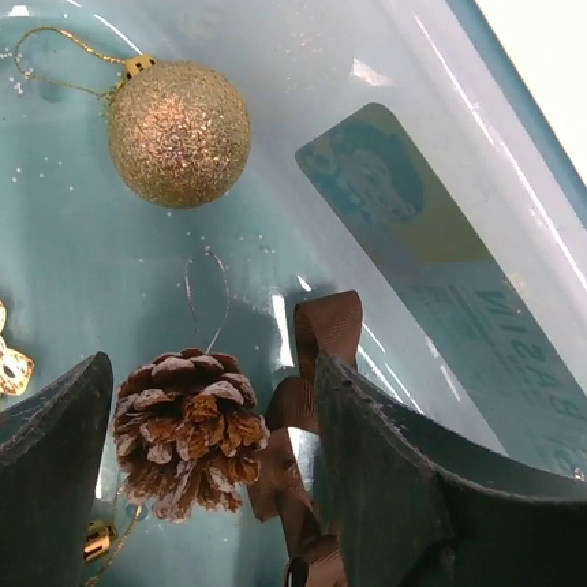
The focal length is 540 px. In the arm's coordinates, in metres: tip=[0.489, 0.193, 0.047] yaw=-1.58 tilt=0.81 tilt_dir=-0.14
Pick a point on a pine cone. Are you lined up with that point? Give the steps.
Pine cone: pixel (189, 432)
Going straight down, the gripper lands at: (213, 365)
Error right in the picture ~ -0.008 m
Error up in the picture ~ -0.014 m
Picture right, in the arm's axes = (cos(yaw), sin(yaw)) = (cos(-1.58), sin(-1.58)) = (-0.009, -1.000)
Picture up, in the arm's axes = (-sin(yaw), cos(yaw)) = (1.000, -0.009)
Move = error right * picture right + error up * picture up = -0.008 * (-0.009, -1.000) + (-0.014) * (1.000, -0.009) = (-0.014, 0.008) m
Target = tip + move = (0.489, 0.193) + (-0.014, 0.008) = (0.475, 0.201) m
Length of the move = sqrt((-0.014)**2 + 0.008**2) = 0.016 m
Lined up (within 0.02 m)? 0.016 < 0.02, so yes
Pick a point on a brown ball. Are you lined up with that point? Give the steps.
Brown ball: pixel (179, 120)
Going straight down, the gripper lands at: (213, 365)
Error right in the picture ~ -0.011 m
Error up in the picture ~ 0.062 m
Picture right, in the arm's axes = (cos(yaw), sin(yaw)) = (cos(-1.58), sin(-1.58)) = (-0.009, -1.000)
Picture up, in the arm's axes = (-sin(yaw), cos(yaw)) = (1.000, -0.009)
Move = error right * picture right + error up * picture up = -0.011 * (-0.009, -1.000) + 0.062 * (1.000, -0.009) = (0.062, 0.010) m
Target = tip + move = (0.489, 0.193) + (0.062, 0.010) = (0.551, 0.203) m
Length of the move = sqrt(0.062**2 + 0.010**2) = 0.063 m
Lined up (within 0.02 m)? 0.063 >= 0.02, so no
